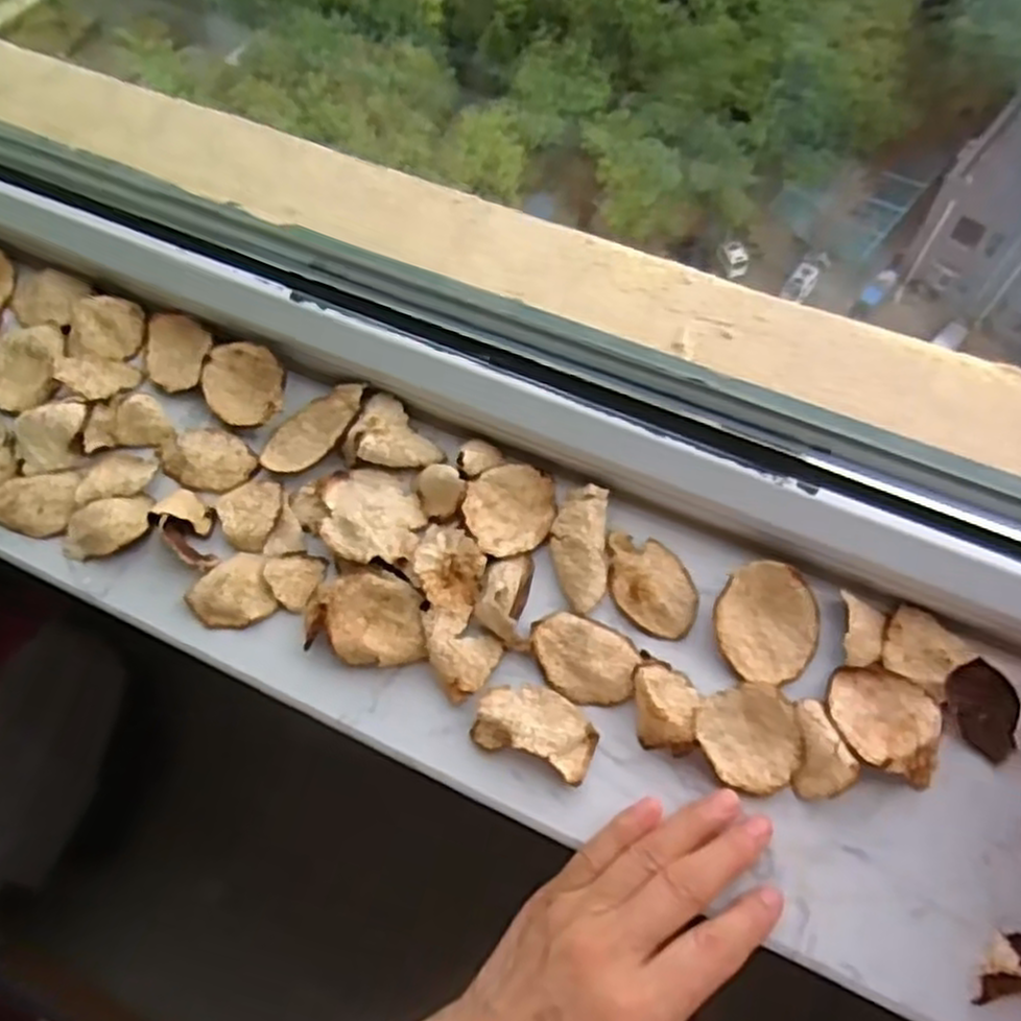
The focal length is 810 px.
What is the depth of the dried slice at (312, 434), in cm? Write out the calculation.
Edges: (271, 472), (362, 384)
Physical size: about 6.5 cm
Size in pixels = sqrt((362 - 271)^2 + (472 - 384)^2) = 127 px
Depth = focal length * physical size / size in pixels = 810 * 6.5 / 127 = 41.5 cm
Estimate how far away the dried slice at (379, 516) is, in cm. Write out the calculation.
Edges: (320, 522), (427, 522)
Physical size: about 5.2 cm
Size in pixels = 427 - 320 = 107 px
Depth = focal length * physical size / size in pixels = 810 * 5.2 / 107 = 39.4 cm
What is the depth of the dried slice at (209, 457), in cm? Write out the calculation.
Edges: (160, 460), (257, 460)
Physical size: about 5.0 cm
Size in pixels = 257 - 160 = 97 px
Depth = focal length * physical size / size in pixels = 810 * 5.0 / 97 = 41.8 cm
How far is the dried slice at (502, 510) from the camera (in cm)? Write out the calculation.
Edges: (460, 508), (556, 508)
Physical size: about 4.6 cm
Size in pixels = 556 - 460 = 96 px
Depth = focal length * physical size / size in pixels = 810 * 4.6 / 96 = 38.8 cm
